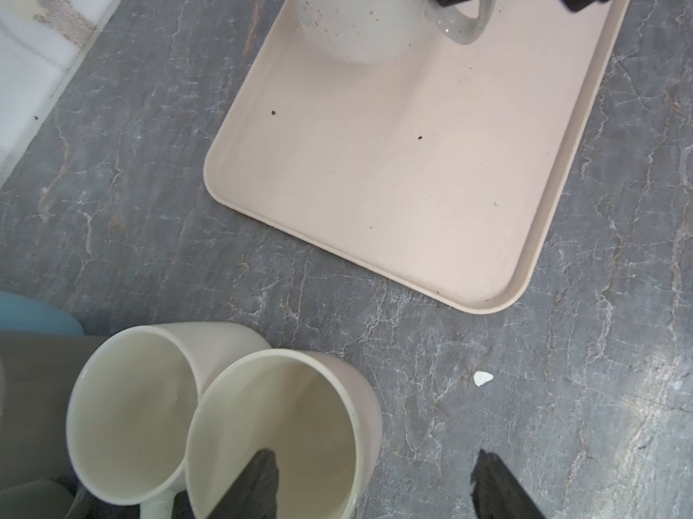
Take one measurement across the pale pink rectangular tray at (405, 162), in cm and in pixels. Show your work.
Actual size ~ 27.1 cm
Opposite edges: (261, 49), (571, 161)
Apparent size = sqrt((571 - 261)**2 + (161 - 49)**2) = 330 px
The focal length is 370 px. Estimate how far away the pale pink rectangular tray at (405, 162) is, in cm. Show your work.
Distance = focal length * actual size / apparent size = 370 * 27.1 / 330 = 30.4 cm
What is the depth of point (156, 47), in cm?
36.4
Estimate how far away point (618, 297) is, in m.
0.239
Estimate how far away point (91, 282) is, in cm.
31.6
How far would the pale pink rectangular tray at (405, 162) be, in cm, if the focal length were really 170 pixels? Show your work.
Distance = focal length * actual size / apparent size = 170 * 27.1 / 330 = 14.0 cm
